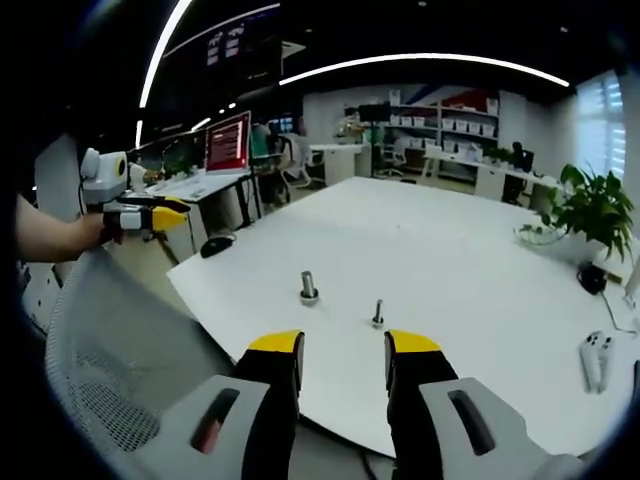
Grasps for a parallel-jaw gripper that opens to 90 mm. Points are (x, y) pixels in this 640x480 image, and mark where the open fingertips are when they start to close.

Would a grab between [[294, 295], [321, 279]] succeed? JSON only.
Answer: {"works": true}

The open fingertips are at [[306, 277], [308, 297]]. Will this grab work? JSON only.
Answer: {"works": true}

